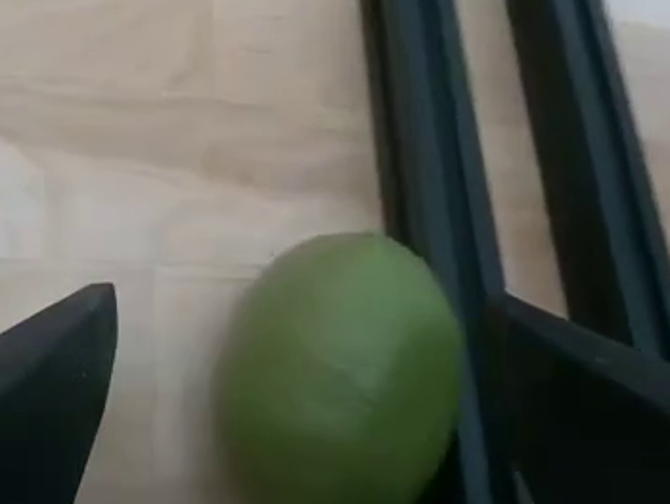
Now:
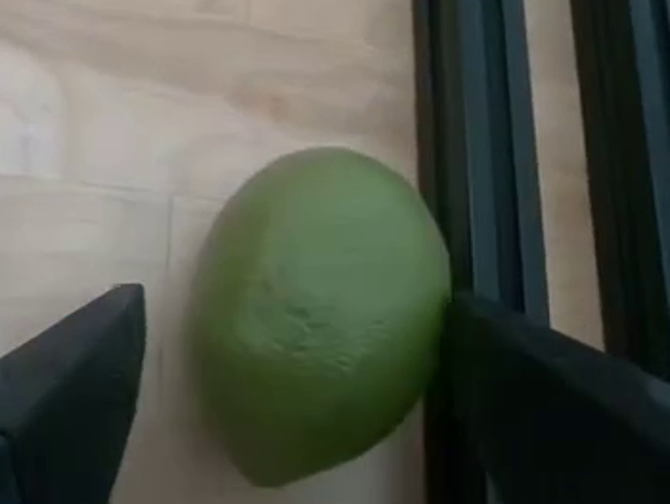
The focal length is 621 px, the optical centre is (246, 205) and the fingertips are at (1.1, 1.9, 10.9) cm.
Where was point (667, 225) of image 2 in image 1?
[621, 250]
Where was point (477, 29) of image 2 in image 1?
[424, 84]
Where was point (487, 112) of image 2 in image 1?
[439, 159]
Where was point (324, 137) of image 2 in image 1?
[292, 196]
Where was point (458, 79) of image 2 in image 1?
[410, 132]
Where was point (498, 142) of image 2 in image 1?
[453, 186]
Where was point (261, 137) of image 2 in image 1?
[233, 202]
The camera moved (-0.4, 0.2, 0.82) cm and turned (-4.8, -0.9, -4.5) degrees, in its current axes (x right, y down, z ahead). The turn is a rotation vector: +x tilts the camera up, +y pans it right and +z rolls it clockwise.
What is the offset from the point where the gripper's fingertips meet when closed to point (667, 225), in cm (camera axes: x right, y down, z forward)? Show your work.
In image 1: (621, 250)
Lens distortion: small
Without the rotation = (621, 250) rotated by (4.8, 0.9, 4.5) degrees = (630, 228)
Shift in x = 630 - 667 = -37 px
Pixels from centre = 630 - 246 = 384 px
Depth = (focal length × move right - pixels from centre × move ahead) / shift = (621 × (-0.4) - 384 × 0.82) / (-37) = (-248.4 - 314.88) / (-37) = -563.28 / (-37) = 15.2 cm
Right of the camera = (x - centre x) × depth / focal length = (667 - 246) × 15.2 / 621 = 10.3 cm
Down from the camera = (y - centre y) × depth / focal length = (225 - 205) × 15.2 / 621 = 0.5 cm
From the fingertips = (right, down, depth) - fingertips = (10.3, 0.5, 15.2) - (1.1, 1.9, 10.9) = (9.2, -1.4, 4.3) cm
Between the fingers? no
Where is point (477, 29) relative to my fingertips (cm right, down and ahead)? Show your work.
In image 1: (424, 84)
Lens distortion: small
Without the rotation = (424, 84) rotated by (4.8, 0.9, 4.5) degrees = (449, 44)
Shift in x = 449 - 477 = -28 px
Pixels from centre = 449 - 246 = 203 px
Depth = (focal length × move right - pixels from centre × move ahead) / shift = (621 × (-0.4) - 203 × 0.82) / (-28) = (-248.4 - 166.46) / (-28) = -414.86 / (-28) = 14.8 cm
Right of the camera = (x - centre x) × depth / focal length = (477 - 246) × 14.8 / 621 = 5.5 cm
Down from the camera = (y - centre y) × depth / focal length = (29 - 205) × 14.8 / 621 = -4.2 cm
From the fingertips = (right, down, depth) - fingertips = (5.5, -4.2, 14.8) - (1.1, 1.9, 10.9) = (4.4, -6.1, 3.9) cm
Between the fingers? no
